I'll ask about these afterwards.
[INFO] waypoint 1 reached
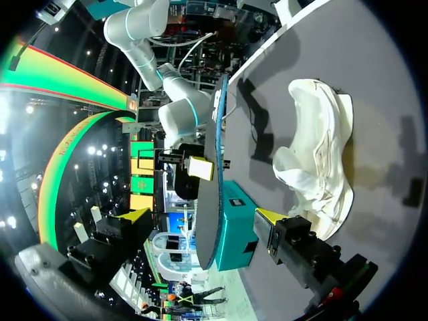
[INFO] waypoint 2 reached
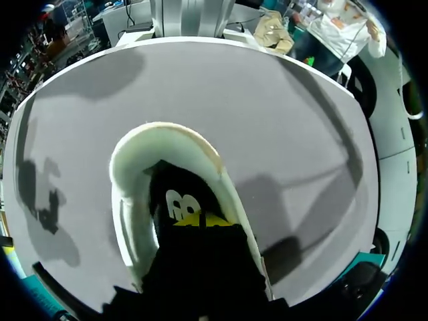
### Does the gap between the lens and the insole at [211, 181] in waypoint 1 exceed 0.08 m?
Yep.

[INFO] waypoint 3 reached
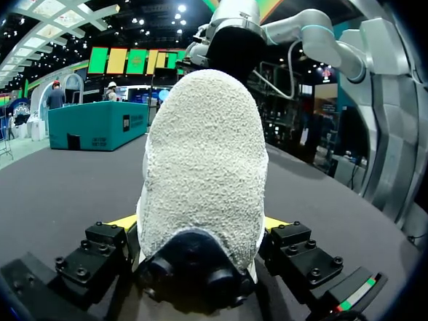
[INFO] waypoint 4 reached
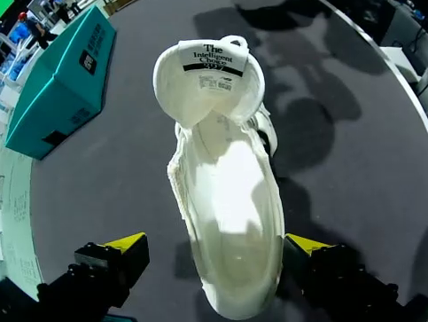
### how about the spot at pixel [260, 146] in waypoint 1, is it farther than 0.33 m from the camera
Yep.

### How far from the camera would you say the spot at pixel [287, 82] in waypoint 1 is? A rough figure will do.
0.32 m.

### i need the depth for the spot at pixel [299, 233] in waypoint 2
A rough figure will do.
0.17 m.

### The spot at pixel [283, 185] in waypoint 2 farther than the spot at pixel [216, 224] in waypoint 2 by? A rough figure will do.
0.09 m.

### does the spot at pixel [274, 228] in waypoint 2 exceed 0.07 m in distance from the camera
Yep.

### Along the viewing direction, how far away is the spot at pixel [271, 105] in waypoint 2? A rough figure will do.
0.21 m.

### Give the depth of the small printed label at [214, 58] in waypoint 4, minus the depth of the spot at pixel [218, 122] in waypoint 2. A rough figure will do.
-0.08 m.

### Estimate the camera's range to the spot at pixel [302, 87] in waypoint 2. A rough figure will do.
0.24 m.

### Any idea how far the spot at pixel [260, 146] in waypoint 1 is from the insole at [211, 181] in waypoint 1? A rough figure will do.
0.38 m.

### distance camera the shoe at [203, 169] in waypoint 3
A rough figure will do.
0.07 m.

